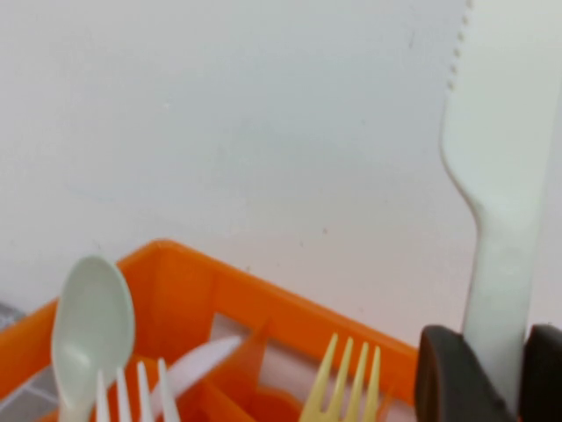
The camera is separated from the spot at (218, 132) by 30 cm.
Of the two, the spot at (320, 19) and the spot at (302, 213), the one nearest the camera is the spot at (320, 19).
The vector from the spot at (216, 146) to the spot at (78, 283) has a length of 13 cm.
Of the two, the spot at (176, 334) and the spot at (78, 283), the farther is the spot at (176, 334).
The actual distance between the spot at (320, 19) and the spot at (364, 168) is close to 8 cm.
